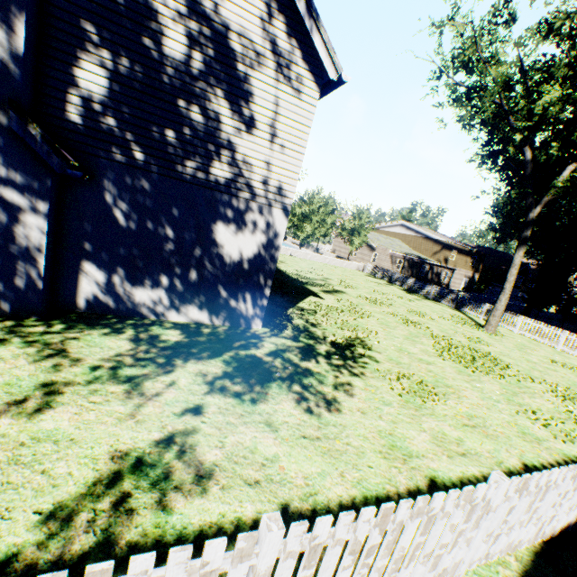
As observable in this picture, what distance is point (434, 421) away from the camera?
6109 mm

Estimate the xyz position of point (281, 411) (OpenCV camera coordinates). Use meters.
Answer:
(-0.12, 2.18, 5.12)

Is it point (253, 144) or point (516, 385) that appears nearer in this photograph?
point (253, 144)

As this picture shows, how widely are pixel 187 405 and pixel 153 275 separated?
12.3ft

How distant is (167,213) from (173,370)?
369cm

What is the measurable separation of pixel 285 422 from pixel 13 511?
3.33m

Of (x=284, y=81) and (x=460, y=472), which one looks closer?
(x=460, y=472)

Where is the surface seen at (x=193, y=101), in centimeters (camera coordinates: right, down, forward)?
(-212, -416, 642)

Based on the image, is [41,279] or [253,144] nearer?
[41,279]

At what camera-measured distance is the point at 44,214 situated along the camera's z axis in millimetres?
5578

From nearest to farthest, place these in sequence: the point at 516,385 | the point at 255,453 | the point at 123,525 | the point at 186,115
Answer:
1. the point at 123,525
2. the point at 255,453
3. the point at 186,115
4. the point at 516,385

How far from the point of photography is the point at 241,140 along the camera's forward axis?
276 inches

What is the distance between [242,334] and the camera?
7.92 metres

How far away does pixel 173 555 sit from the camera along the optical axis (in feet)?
5.20

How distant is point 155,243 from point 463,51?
19659 mm

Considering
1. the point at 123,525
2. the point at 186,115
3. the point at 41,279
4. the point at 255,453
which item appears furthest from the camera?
the point at 186,115

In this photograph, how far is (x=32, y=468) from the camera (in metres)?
3.10

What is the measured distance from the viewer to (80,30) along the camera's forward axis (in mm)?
5457

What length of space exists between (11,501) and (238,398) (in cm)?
299

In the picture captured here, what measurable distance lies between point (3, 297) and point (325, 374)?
6900mm

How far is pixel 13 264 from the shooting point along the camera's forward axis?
18.5ft

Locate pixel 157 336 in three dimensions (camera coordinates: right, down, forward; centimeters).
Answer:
(-300, 110, 659)

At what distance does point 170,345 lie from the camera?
6355mm
